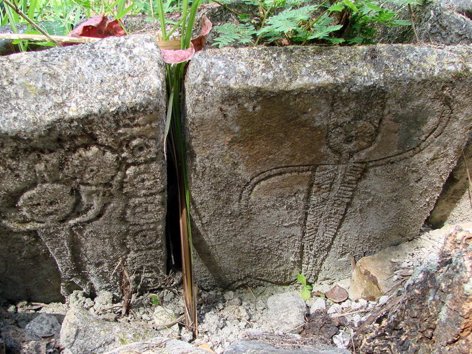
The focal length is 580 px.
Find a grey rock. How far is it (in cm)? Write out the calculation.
Pixel: (97, 333)
Opposite edges: (60, 332), (157, 335)
Size in the image = sqrt((157 - 60)**2 + (335 - 332)**2) = 97 px
True size ~ 14.6 cm
Distance from the camera = focal length * true size / size in the image = 580 * 14.6 / 97 = 87.3 cm
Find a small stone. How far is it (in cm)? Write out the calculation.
Pixel: (286, 311)
Opposite edges: (269, 326), (301, 297)
Size in the image = sqrt((301 - 269)**2 + (326 - 297)**2) = 43 px
True size ~ 7.2 cm
Distance from the camera = focal length * true size / size in the image = 580 * 7.2 / 43 = 97.1 cm
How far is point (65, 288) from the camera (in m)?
0.950
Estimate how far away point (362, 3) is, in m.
0.795
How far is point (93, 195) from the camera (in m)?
0.798
